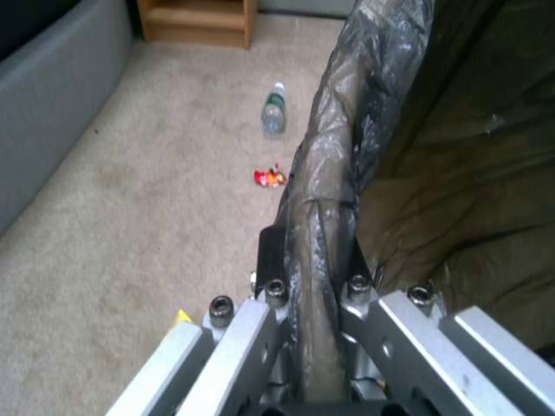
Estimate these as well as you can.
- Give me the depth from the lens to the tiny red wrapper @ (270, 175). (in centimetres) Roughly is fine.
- 73 centimetres
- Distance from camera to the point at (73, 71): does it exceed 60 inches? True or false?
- false
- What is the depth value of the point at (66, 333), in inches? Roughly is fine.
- 19 inches
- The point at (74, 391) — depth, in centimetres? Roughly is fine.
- 43 centimetres
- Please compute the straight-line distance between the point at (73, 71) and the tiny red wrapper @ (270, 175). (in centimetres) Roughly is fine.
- 54 centimetres
